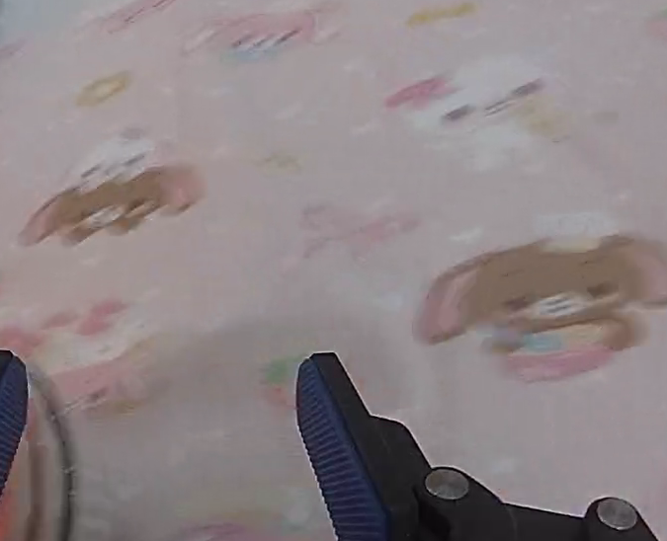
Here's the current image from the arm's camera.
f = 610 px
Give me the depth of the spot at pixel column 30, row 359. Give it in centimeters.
23.2 cm
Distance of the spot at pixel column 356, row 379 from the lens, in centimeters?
19.9 cm
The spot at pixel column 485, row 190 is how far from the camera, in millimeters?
222 mm
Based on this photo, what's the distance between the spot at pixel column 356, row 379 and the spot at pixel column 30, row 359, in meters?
0.138 m
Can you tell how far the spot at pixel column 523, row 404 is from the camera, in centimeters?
18.1 cm
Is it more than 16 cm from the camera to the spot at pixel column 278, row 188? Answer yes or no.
yes
